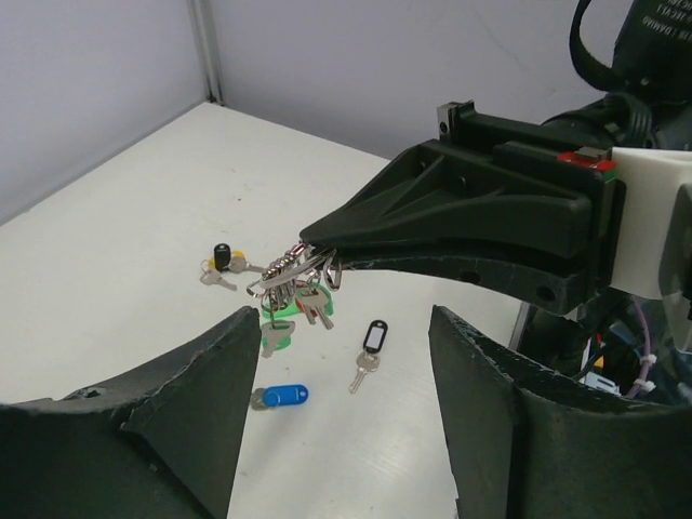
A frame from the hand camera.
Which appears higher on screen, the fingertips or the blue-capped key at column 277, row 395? The fingertips are higher in the image.
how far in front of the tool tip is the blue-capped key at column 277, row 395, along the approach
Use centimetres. 9.6 centimetres in the pointing direction.
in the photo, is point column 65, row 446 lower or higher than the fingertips In the photo, point column 65, row 446 appears lower than the fingertips.
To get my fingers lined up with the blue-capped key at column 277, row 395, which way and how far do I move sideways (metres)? Looks like 0.074 metres left.
